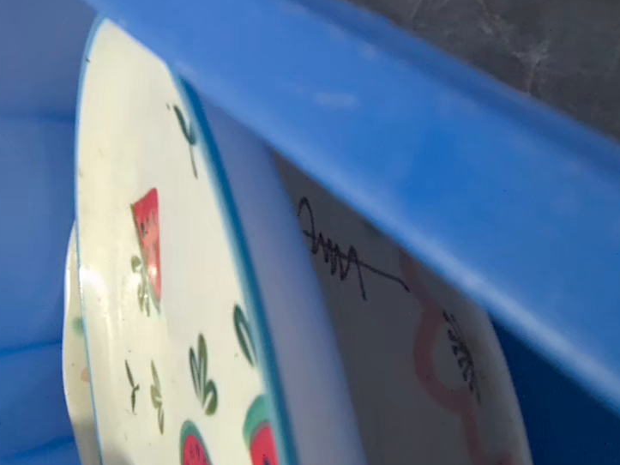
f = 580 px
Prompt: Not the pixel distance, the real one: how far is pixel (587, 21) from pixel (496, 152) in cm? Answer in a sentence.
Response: My estimate is 10.5 cm.

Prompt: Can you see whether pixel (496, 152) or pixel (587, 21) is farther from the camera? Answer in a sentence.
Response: Pixel (587, 21) is farther.

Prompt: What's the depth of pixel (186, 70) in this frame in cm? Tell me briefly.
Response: 6.1 cm, roughly.

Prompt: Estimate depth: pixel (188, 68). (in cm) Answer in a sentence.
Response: It's 6.1 cm away.

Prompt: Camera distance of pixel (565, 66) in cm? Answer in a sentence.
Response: I'd estimate 12.9 cm.

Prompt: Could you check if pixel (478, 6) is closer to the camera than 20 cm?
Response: Yes

